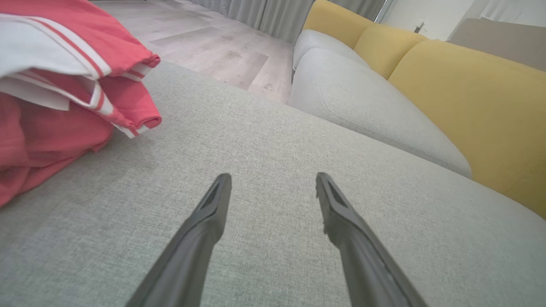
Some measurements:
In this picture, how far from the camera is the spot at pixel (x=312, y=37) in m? 1.85 metres.
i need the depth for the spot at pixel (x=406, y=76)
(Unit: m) 1.29 metres.
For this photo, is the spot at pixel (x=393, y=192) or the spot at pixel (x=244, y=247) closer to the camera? The spot at pixel (x=244, y=247).
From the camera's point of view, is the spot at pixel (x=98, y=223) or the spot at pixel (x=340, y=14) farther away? The spot at pixel (x=340, y=14).
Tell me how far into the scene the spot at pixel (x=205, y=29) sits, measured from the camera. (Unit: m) 2.17 metres.
